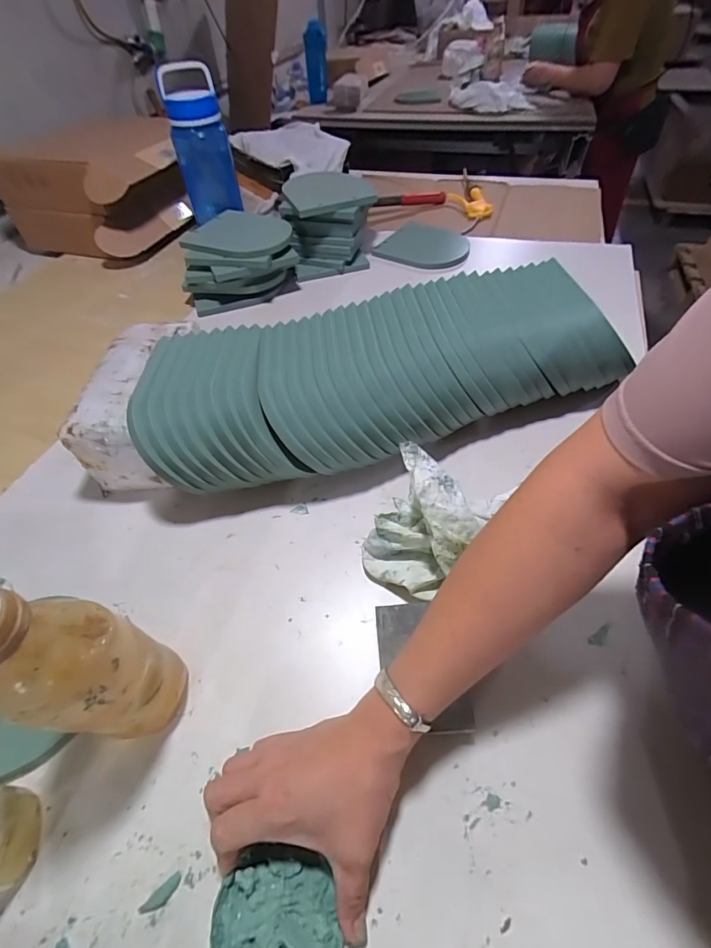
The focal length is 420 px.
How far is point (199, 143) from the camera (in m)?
0.794
